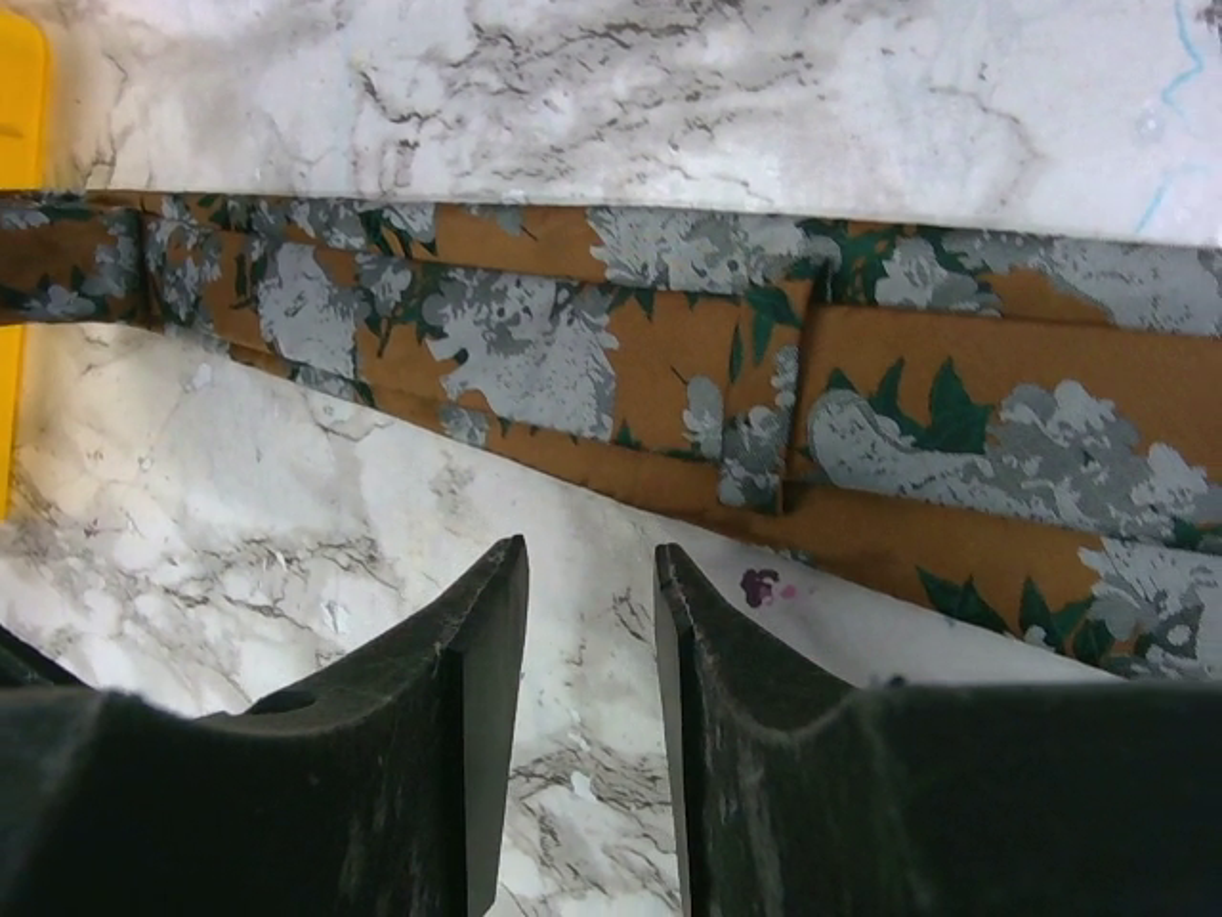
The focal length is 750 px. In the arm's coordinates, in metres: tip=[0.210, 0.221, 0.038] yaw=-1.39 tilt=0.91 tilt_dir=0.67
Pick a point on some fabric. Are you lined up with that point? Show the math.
Fabric: pixel (990, 447)
Where the gripper would land if lowered vertically: (651, 538)
Gap right in the picture ≈ 0.070 m
Gap up in the picture ≈ 0.023 m
Picture right, in the arm's axes = (cos(yaw), sin(yaw)) = (cos(-1.39), sin(-1.39)) = (0.180, -0.984)
Picture up, in the arm's axes = (-sin(yaw), cos(yaw)) = (0.984, 0.180)
Move = gap right × picture right + gap up × picture up = 0.070 × (0.180, -0.984) + 0.023 × (0.984, 0.180) = (0.035, -0.065) m
Target = tip + move = (0.210, 0.221) + (0.035, -0.065) = (0.245, 0.156) m
Distance to move = √(0.035² + (-0.065)²) = 0.074 m
Lined up (within 0.02 m)? 0.074 ≥ 0.02, so no
